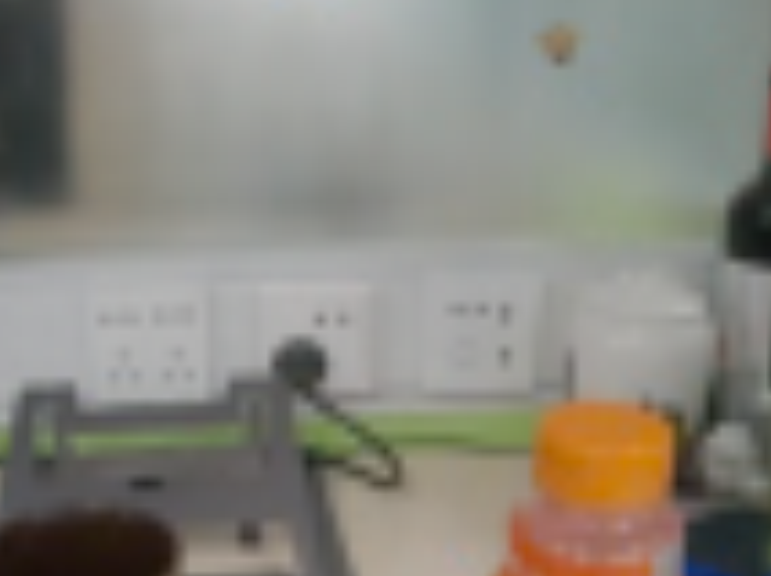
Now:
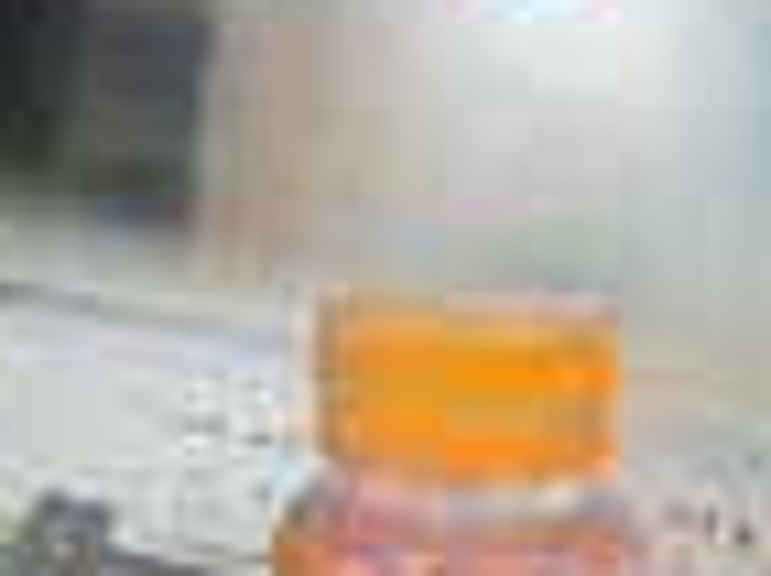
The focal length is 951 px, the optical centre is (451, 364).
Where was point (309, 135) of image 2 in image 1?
[157, 101]
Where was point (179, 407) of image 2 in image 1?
[100, 311]
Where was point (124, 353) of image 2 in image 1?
[53, 280]
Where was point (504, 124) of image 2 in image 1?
[291, 69]
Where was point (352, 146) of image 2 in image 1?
[189, 102]
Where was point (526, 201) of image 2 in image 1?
[314, 118]
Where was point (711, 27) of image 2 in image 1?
out of view
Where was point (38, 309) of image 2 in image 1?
out of view
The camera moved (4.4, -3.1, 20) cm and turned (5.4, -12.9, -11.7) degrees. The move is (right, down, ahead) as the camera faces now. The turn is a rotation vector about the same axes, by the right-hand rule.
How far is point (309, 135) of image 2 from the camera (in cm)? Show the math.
In image 1: (157, 101)
Lens distortion: too large to triangulate
Depth by eye ≈ 44.6 cm
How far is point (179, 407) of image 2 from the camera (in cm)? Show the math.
In image 1: (100, 311)
Lens distortion: too large to triangulate
Depth by eye ≈ 45.2 cm
